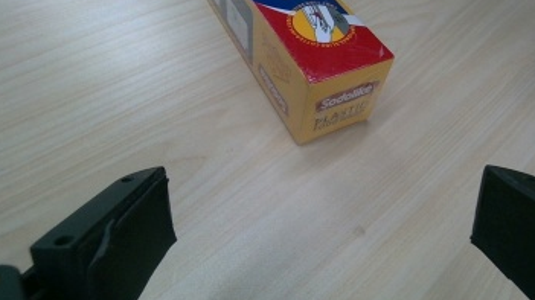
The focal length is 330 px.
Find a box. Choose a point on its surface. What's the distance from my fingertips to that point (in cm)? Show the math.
Where the fingertips would meet: pixel (317, 180), depth ~ 11.4 cm
Box: pixel (302, 44), depth ~ 16.8 cm
Forward = object depth - fingertip depth = 16.8 - 11.4 = 5.4 cm
Right of the fingertips ~ -0.3 cm
Down from the fingertips ~ -6.5 cm
Distance = sqrt(forward**2 + right**2 + down**2) = sqrt(5.4**2 + (-0.3)**2 + (-6.5)**2) = 8.5 cm
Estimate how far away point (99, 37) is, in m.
0.23
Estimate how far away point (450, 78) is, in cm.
24.7
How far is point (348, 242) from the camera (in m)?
0.17
